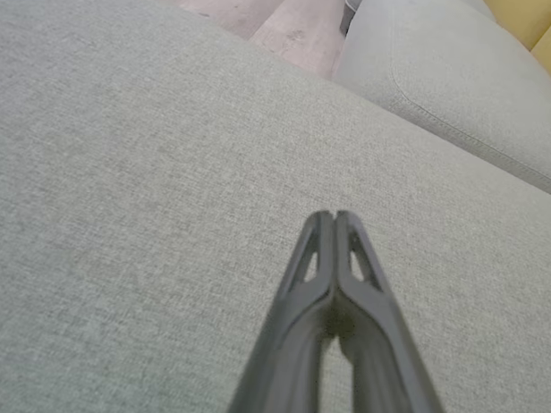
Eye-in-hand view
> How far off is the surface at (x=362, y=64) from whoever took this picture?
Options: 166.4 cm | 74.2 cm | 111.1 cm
74.2 cm
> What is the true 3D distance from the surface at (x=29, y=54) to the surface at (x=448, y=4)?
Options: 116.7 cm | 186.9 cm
116.7 cm
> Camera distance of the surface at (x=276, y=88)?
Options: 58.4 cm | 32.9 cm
32.9 cm
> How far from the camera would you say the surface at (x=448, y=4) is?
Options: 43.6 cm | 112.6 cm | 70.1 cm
112.6 cm
